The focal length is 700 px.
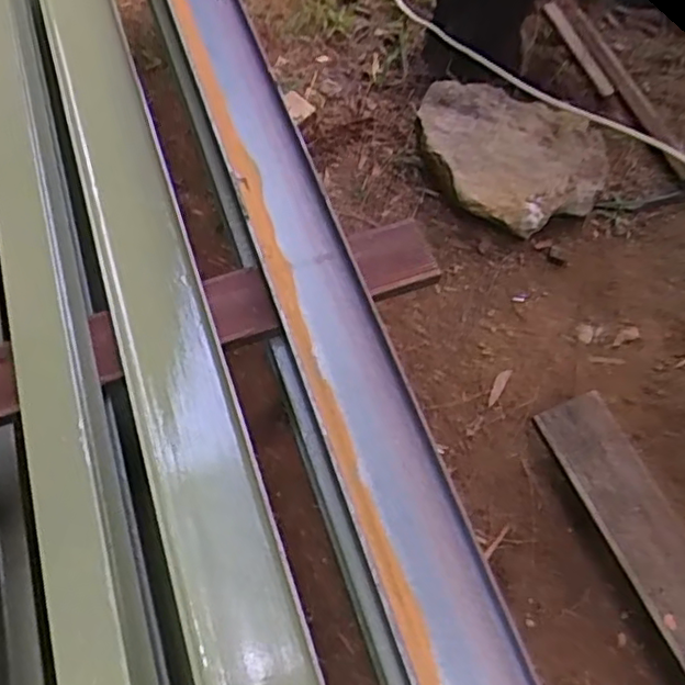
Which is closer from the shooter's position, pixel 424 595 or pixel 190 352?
pixel 424 595

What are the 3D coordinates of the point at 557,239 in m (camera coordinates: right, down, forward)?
(0.360, -0.172, 1.176)

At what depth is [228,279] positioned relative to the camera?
2.660ft

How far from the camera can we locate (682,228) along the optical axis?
3.946ft

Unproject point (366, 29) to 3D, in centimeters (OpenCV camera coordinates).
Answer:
(5.1, -67.2, 150.5)

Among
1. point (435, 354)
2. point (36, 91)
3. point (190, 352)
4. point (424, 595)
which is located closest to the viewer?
point (424, 595)

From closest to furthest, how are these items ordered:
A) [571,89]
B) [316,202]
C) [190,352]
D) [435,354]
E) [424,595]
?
[424,595]
[190,352]
[316,202]
[435,354]
[571,89]

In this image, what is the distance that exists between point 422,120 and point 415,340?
417mm

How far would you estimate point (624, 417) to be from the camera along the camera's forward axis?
1023 mm

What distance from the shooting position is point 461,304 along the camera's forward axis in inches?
44.75

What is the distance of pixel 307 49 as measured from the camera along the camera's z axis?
1.40 metres

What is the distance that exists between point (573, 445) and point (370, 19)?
3.474ft

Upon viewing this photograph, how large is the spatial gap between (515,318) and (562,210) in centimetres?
20.5

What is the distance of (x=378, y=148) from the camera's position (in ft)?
4.22

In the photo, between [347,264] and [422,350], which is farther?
[422,350]

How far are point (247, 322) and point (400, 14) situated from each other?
3.049 feet

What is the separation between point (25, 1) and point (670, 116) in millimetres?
1137

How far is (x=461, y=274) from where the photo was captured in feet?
3.81

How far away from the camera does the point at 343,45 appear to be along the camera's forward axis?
142.9 centimetres

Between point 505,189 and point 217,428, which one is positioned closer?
point 217,428

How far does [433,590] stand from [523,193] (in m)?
0.73

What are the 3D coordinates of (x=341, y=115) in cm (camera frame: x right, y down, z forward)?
(-0.1, -44.0, 136.3)

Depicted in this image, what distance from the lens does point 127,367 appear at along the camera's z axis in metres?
0.74
